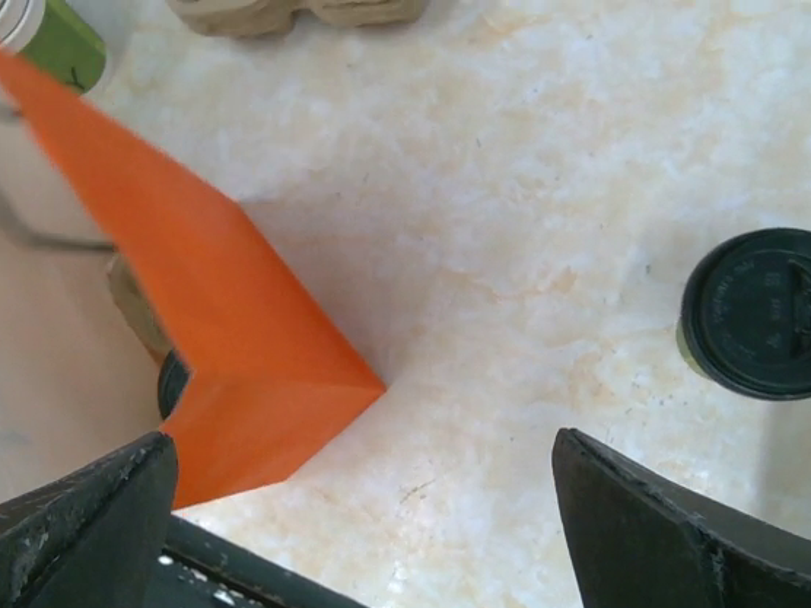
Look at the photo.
the black lid at (782, 295) L/R of the gripper: right
forward gap from fingertips along the approach axis to the black lid at (782, 295) (millimetres): 145
